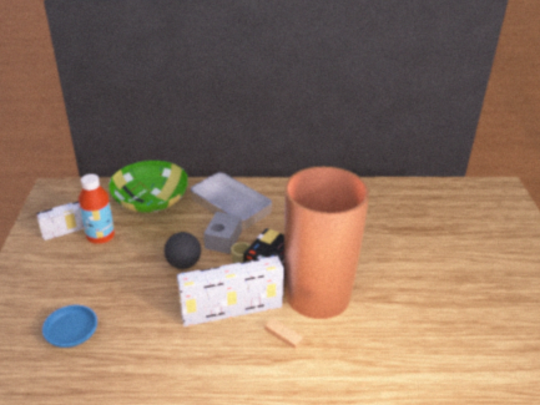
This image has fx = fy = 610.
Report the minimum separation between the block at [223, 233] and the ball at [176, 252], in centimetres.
2.2 centimeters
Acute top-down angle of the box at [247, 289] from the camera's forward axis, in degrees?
73°
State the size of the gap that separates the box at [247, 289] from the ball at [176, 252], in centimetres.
8.3 centimeters
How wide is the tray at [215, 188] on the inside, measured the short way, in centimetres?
8.4 centimeters
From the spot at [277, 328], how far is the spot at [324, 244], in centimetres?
16.7 centimeters
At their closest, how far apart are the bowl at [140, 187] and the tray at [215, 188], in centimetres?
1.4 centimeters
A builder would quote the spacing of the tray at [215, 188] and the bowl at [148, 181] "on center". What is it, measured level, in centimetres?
16.5 centimeters
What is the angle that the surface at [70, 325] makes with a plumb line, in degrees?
90°
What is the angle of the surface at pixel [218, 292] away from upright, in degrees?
0°
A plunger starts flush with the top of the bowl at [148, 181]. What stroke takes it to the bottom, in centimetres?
4.7 centimeters
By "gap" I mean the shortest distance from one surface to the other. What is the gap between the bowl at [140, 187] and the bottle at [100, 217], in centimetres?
2.8 centimeters
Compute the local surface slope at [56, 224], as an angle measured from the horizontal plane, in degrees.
90°
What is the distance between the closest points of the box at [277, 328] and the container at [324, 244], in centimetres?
4.4 centimeters
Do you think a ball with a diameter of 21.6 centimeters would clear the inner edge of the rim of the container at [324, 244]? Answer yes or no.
No
